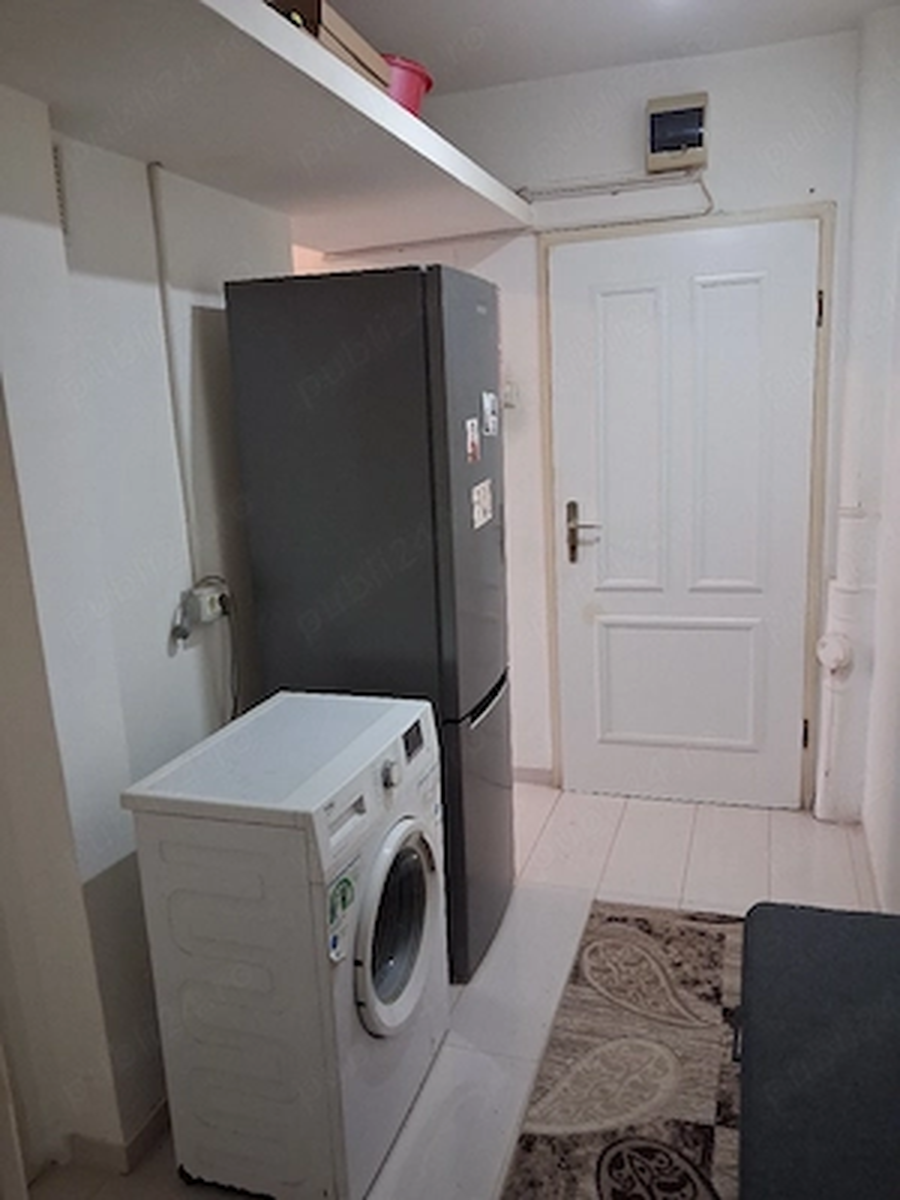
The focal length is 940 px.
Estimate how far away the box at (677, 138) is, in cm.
300.3
